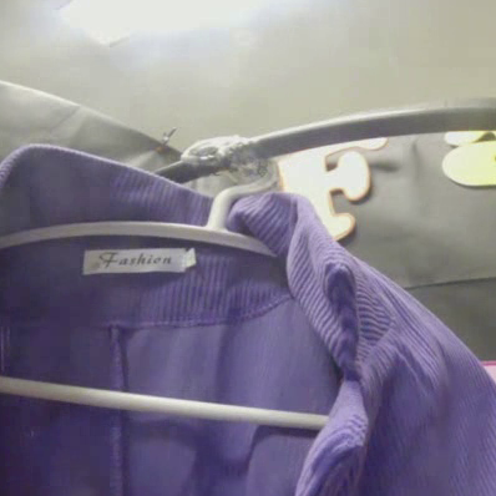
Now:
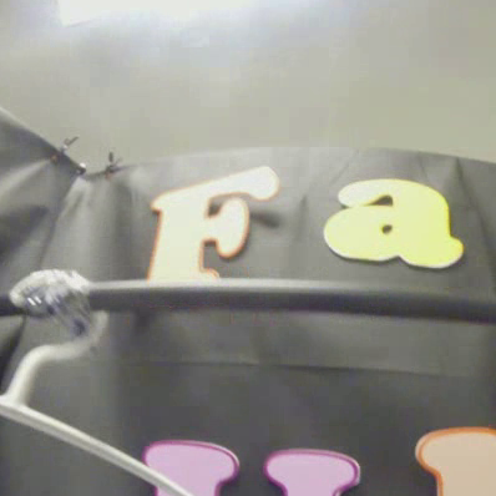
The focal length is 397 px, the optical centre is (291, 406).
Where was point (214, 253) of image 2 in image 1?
[343, 199]
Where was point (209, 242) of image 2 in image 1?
[335, 191]
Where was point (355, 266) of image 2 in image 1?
[481, 192]
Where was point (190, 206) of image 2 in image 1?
[308, 164]
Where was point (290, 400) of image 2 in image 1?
[454, 315]
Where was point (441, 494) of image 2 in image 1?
out of view
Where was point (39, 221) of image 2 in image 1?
hidden
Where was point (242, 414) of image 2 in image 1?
hidden
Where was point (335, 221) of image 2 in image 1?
[450, 158]
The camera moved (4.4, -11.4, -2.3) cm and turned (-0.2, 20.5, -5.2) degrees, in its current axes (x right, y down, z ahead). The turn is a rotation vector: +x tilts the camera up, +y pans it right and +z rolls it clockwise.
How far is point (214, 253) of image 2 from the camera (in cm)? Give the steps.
Same point in image 1: (343, 199)
Lens distortion: too large to triangulate
Depth by eye ≈ 63.2 cm
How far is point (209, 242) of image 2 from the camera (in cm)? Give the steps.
Same point in image 1: (335, 191)
Lens distortion: too large to triangulate
Depth by eye ≈ 64.2 cm
